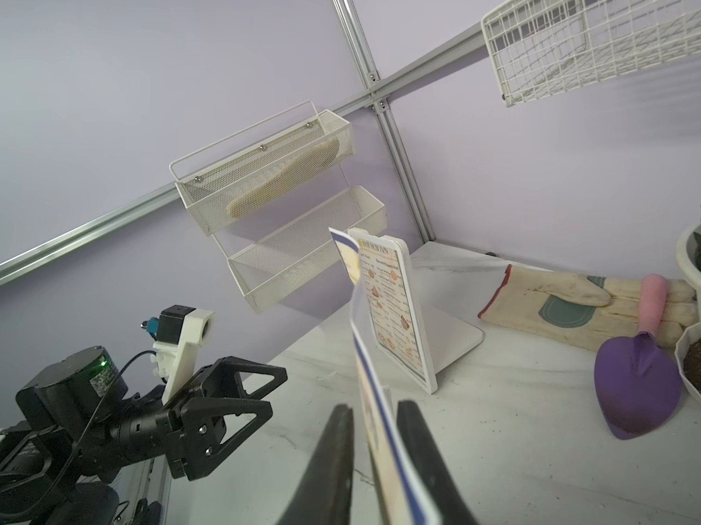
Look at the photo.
Q1. What forward distance along the gripper's axis separates the fingertips from the purple trowel at 638,384 in centimeters?
A1. 16.4 centimeters.

Q2. So is the purple trowel at 638,384 left of the fingers, or right of them?
A2. Right.

